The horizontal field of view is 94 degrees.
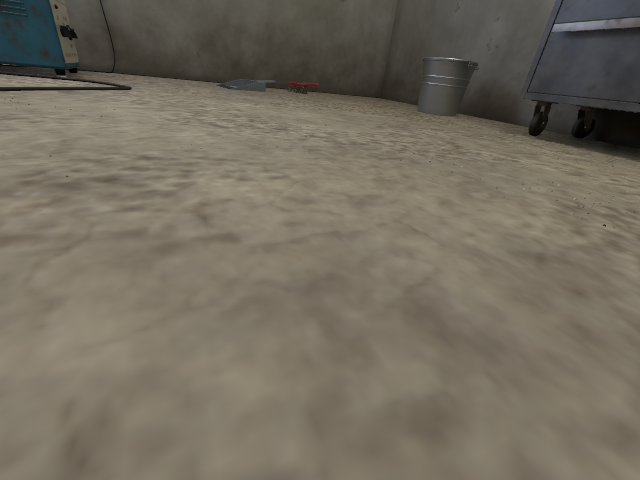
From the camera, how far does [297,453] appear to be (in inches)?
4.39

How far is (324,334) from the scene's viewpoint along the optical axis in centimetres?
16.4

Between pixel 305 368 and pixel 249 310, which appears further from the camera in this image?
pixel 249 310

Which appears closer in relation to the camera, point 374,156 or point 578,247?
point 578,247

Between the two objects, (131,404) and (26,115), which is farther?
(26,115)

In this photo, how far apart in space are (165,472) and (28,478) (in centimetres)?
4.2

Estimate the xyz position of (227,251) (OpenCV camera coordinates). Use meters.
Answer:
(-0.070, 0.009, 0.226)

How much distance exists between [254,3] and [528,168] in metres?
2.08

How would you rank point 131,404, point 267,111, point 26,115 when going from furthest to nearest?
point 267,111
point 26,115
point 131,404

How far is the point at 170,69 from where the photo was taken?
1915 millimetres

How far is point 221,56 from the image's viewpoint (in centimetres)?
199.3

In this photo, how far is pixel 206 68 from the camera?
199.0 centimetres

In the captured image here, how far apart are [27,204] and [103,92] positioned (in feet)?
3.11

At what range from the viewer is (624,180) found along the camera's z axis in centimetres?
61.6

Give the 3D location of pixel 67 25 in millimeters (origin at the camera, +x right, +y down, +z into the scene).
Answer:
(-1156, -982, 1380)

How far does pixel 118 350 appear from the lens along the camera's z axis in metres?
0.14

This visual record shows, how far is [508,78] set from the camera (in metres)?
1.61

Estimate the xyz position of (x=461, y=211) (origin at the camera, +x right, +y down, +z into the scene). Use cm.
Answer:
(16.7, -3.4, 35.5)

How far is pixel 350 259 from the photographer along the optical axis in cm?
23.5

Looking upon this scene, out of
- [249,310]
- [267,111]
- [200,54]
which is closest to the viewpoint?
[249,310]

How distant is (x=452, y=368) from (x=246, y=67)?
2.37m

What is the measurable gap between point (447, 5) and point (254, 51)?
1.27 m

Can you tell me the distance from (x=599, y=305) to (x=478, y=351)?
12.5cm
